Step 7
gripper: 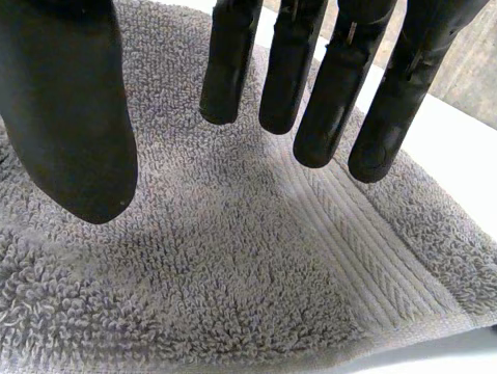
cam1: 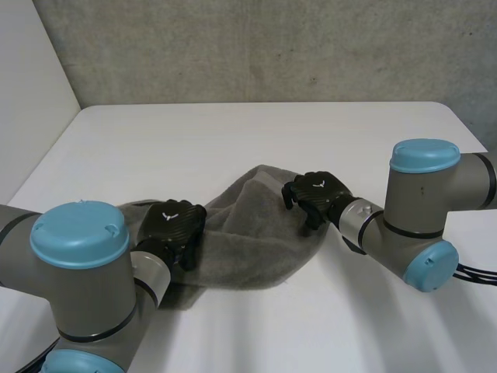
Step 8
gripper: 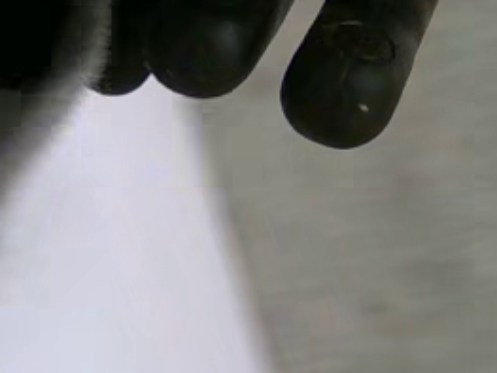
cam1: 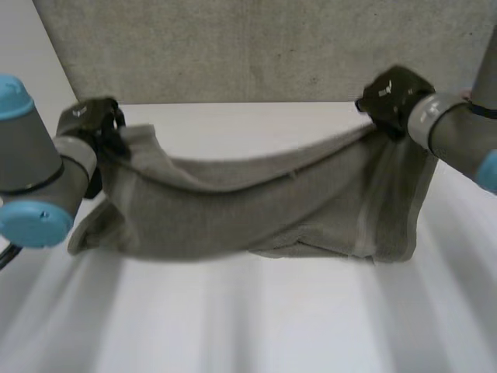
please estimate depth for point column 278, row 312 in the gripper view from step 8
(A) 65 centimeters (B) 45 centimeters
A
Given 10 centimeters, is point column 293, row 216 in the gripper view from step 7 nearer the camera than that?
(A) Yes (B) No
B
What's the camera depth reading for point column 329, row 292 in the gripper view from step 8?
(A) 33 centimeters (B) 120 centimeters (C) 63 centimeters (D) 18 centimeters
C
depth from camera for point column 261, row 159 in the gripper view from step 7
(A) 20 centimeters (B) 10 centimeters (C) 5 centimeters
A
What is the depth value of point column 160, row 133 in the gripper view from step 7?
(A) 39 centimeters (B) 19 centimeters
B
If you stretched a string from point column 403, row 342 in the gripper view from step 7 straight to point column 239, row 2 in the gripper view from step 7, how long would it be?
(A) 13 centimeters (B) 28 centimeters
A
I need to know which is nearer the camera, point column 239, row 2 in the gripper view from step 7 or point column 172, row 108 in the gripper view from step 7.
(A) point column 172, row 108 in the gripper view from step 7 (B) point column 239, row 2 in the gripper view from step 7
B
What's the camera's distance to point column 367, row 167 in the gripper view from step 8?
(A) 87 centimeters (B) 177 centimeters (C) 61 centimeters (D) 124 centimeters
C
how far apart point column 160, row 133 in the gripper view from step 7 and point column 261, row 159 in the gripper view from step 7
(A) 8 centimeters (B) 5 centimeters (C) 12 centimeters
B
